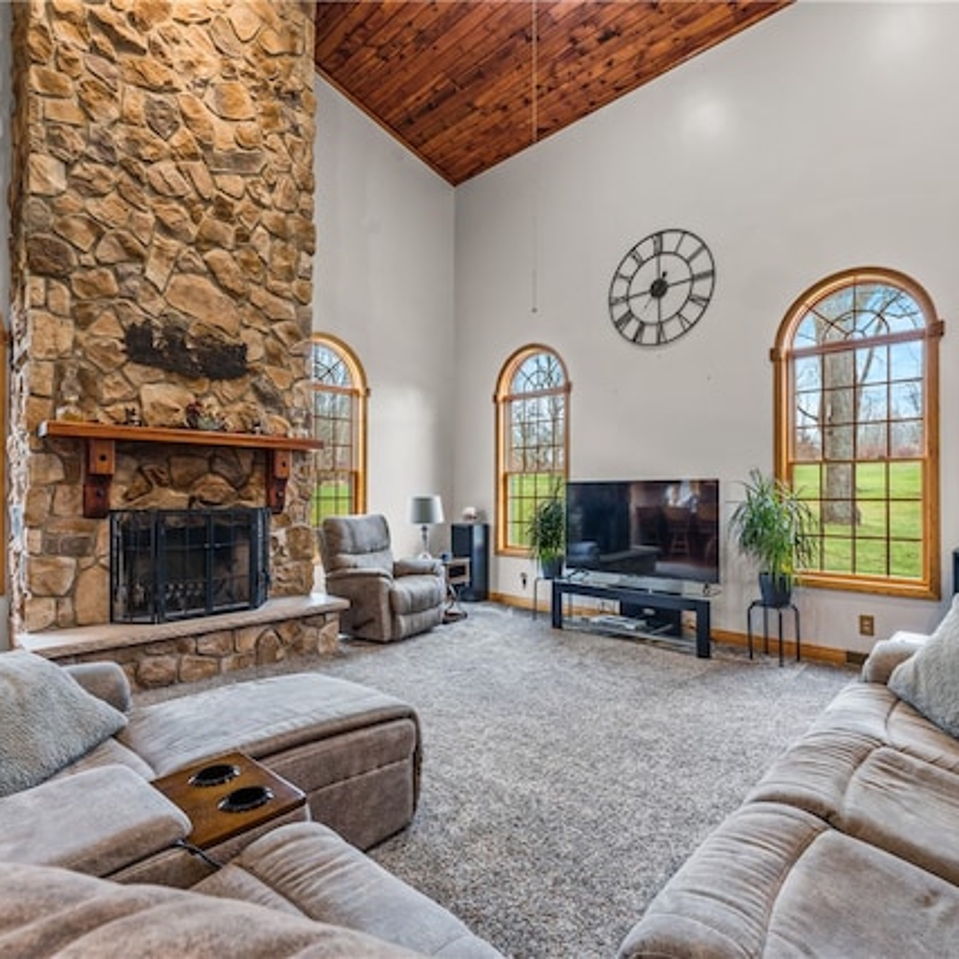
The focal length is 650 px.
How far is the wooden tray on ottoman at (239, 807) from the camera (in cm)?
151.1
